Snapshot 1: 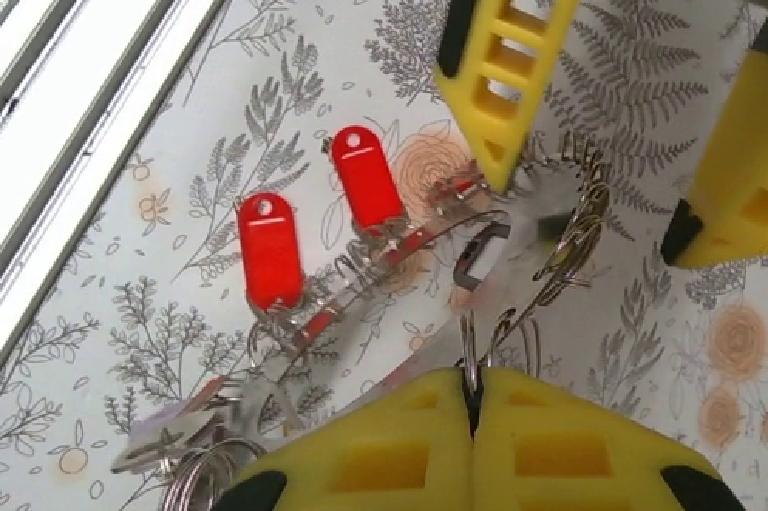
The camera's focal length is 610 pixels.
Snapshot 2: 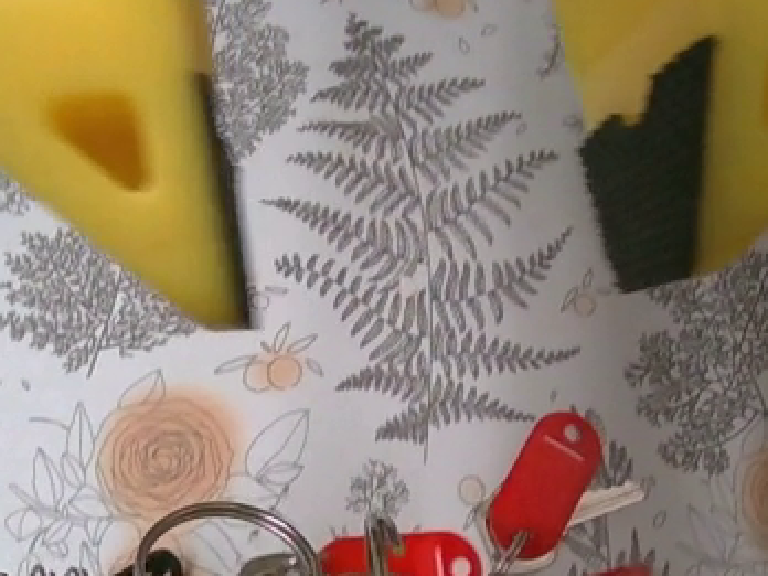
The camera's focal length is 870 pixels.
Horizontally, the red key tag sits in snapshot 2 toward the right.
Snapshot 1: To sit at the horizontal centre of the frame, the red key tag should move right.
